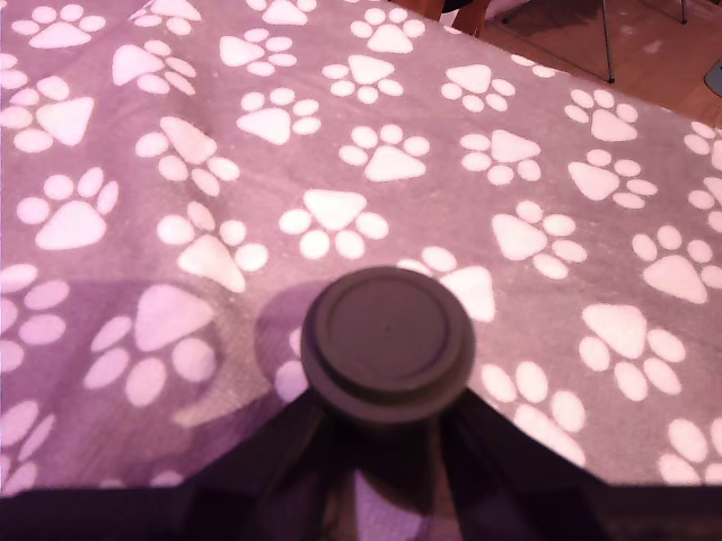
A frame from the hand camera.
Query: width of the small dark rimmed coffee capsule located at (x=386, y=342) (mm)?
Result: 34mm
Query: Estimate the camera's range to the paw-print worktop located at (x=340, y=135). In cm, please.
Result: 19.3cm
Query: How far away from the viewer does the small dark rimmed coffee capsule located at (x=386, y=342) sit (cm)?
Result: 9.5cm
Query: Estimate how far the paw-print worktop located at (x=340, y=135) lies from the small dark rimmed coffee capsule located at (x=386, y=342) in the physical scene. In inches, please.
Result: 4.7in
